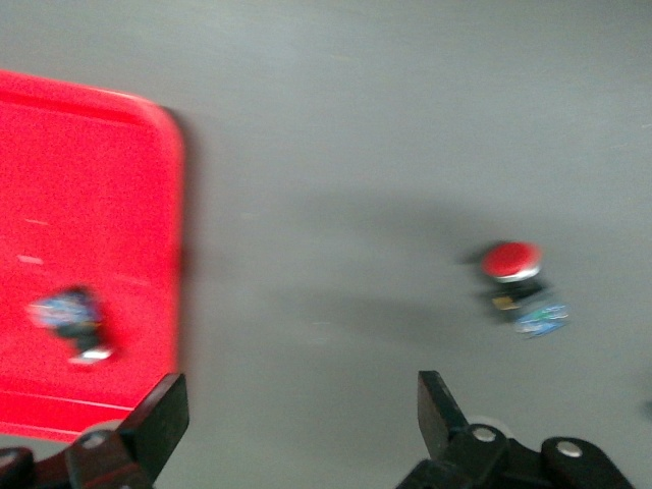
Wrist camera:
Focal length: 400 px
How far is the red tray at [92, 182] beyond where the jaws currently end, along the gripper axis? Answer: About 0.170 m.
